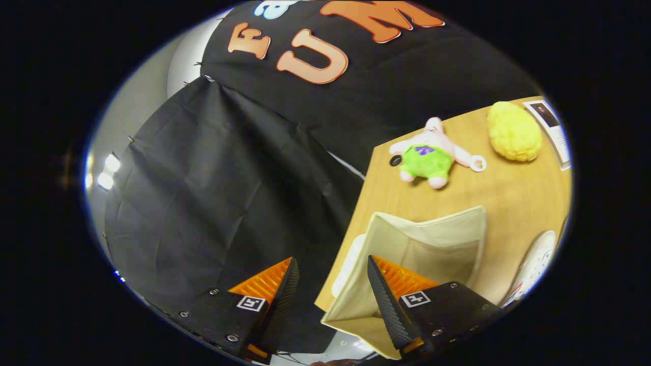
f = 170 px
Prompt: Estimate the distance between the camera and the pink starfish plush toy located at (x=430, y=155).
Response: 342 mm

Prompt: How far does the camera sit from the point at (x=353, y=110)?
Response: 736 mm

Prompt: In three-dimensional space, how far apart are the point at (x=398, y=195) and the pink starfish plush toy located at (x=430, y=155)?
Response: 204 mm

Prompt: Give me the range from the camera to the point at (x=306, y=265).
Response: 890 mm

